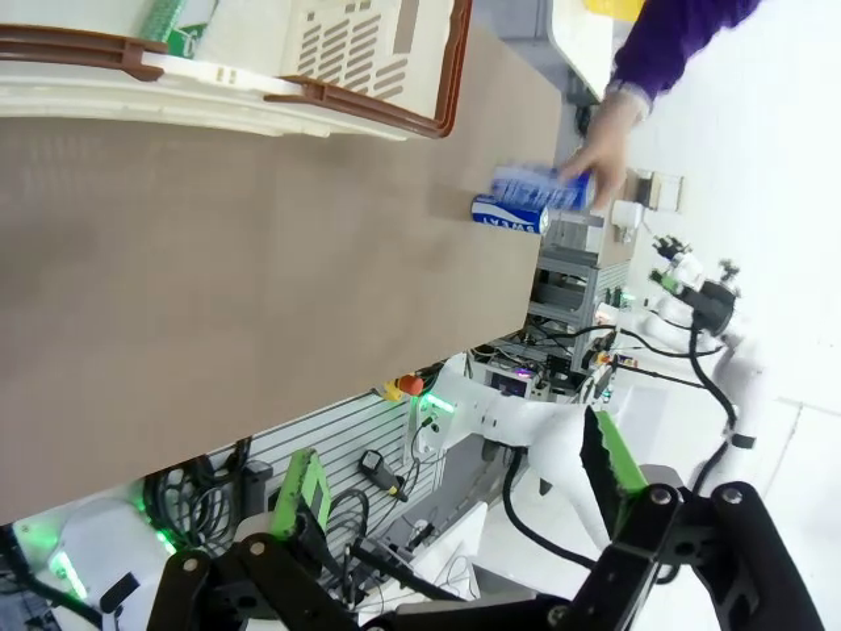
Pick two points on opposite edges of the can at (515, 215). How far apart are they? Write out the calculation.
Real size ≈ 13.5 cm
Edge pixels: (472, 206), (549, 222)
Apparent size = √((549 − 472)² + (222 − 206)²) = 79 px
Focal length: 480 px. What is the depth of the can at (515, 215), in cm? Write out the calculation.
Depth = focal length × real size ÷ apparent size = 480 × 13.5 ÷ 79 = 82.0 cm
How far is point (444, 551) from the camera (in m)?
1.242
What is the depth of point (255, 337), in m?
0.495
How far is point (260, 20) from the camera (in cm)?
37.5
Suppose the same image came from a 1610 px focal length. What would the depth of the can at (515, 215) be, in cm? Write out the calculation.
Depth = focal length × real size ÷ apparent size = 1610 × 13.5 ÷ 79 = 275.1 cm
